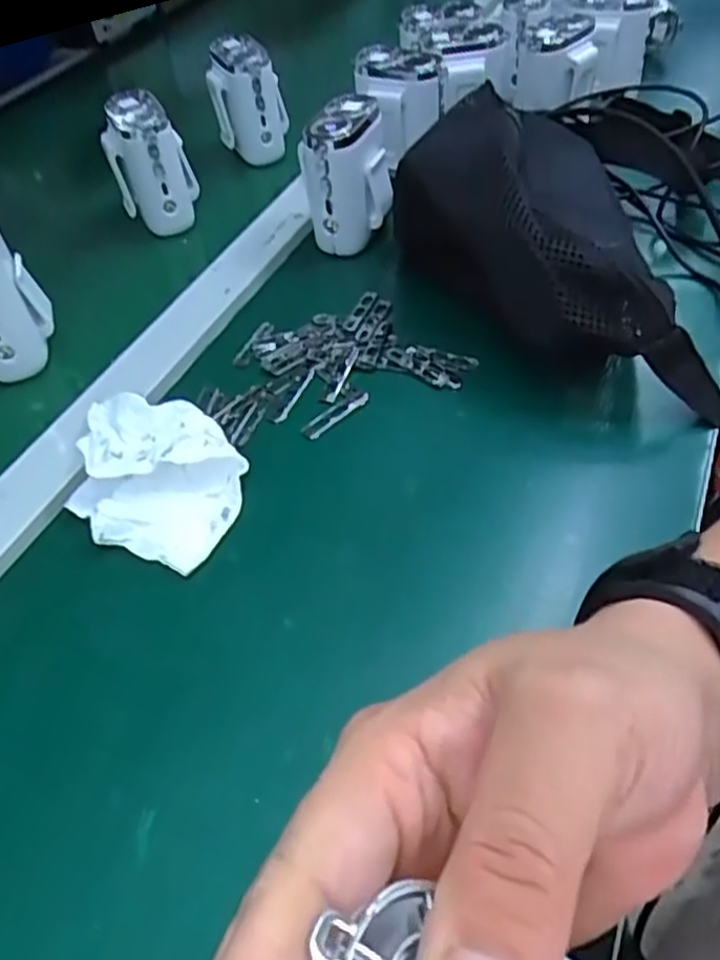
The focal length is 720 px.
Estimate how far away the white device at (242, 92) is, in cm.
61.1
